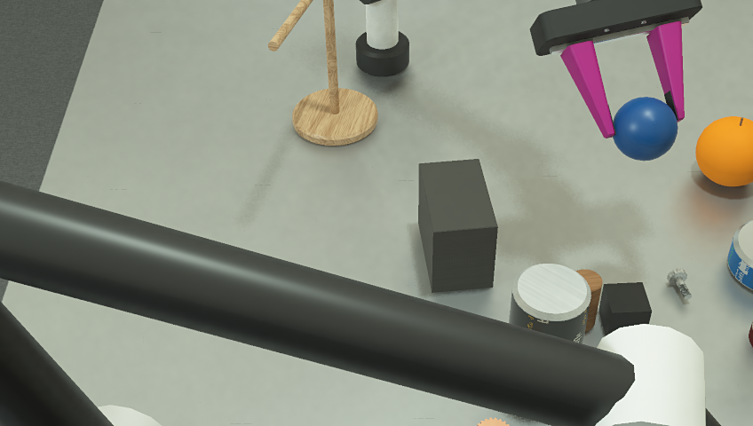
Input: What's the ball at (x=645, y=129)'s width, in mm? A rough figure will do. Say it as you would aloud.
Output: Fifty-three millimetres.
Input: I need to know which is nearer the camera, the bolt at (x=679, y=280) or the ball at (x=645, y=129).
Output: The ball.
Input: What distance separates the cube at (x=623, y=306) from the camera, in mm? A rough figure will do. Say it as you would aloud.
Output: Nine hundred forty-nine millimetres.
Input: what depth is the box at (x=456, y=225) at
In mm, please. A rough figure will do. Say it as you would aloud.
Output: Nine hundred sixty-six millimetres.
